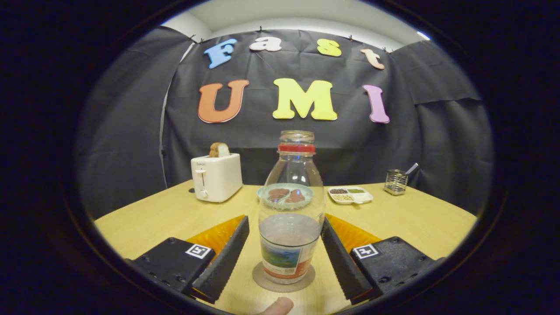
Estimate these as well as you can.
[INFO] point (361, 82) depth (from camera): 69.7 centimeters
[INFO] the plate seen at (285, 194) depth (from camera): 10.8 centimeters
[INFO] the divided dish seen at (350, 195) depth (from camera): 45.4 centimeters
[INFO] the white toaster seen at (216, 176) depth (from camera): 41.6 centimeters
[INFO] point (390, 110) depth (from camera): 69.9 centimeters
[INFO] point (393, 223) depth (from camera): 25.1 centimeters
